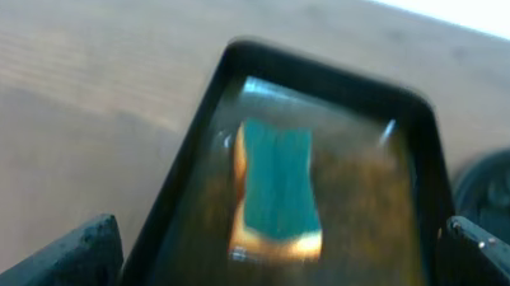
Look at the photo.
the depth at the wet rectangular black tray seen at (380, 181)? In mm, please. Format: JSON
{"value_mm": 328}

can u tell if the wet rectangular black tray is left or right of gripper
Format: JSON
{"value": "right"}

